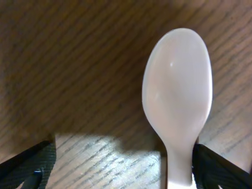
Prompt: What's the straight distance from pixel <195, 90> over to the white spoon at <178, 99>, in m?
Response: 0.009

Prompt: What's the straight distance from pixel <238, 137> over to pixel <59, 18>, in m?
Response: 0.111

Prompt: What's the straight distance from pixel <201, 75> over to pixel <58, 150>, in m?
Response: 0.085

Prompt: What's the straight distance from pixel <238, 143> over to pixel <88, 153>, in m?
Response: 0.083

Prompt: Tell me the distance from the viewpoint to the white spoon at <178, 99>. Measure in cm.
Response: 8.1

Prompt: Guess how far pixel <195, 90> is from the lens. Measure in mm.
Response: 80

